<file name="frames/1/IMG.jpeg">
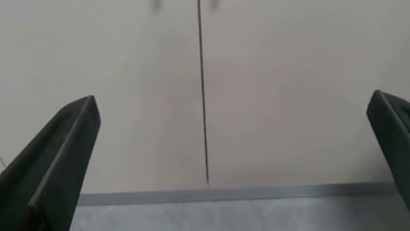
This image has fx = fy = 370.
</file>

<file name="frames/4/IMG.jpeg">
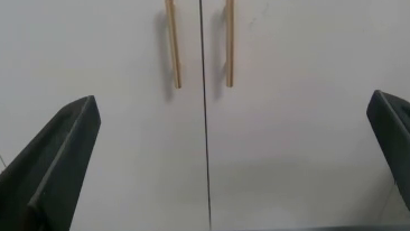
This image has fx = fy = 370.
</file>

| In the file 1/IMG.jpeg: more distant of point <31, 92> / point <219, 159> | point <219, 159> |
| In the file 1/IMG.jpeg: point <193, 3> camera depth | 19.7 inches |
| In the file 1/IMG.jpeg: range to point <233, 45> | 21.5 inches |
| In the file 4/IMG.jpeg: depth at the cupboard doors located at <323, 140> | 26.6 inches |
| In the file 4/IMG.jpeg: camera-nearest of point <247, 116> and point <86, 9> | point <86, 9> |
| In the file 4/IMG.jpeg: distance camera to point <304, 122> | 25.4 inches |
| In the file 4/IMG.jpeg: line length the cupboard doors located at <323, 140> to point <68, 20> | 18.8 inches |
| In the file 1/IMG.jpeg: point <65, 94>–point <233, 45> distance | 11.0 inches |
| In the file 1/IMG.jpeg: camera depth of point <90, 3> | 19.5 inches |
